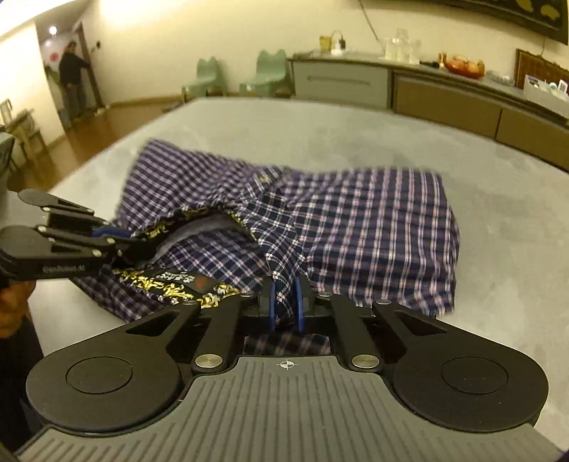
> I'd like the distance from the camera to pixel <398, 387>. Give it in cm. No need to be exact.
roughly 5 cm
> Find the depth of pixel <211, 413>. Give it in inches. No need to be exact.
roughly 2 in
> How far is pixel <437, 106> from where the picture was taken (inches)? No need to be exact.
roughly 42 in
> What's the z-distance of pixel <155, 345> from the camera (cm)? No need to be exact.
roughly 6 cm
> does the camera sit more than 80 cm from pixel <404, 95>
yes
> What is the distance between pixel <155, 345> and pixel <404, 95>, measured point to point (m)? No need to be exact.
roughly 1.45 m
